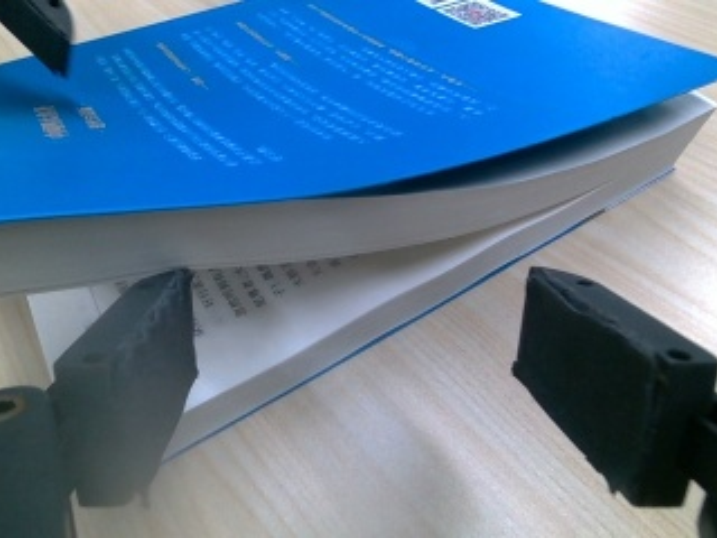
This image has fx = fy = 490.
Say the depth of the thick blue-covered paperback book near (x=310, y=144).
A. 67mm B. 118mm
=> B
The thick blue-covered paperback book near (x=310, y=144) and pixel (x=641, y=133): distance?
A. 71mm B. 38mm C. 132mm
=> C
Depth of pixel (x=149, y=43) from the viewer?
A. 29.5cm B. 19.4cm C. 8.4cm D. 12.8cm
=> B
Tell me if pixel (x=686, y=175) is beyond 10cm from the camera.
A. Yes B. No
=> A
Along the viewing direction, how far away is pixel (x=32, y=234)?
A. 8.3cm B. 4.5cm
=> A
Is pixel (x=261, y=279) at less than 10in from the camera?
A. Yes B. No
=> A
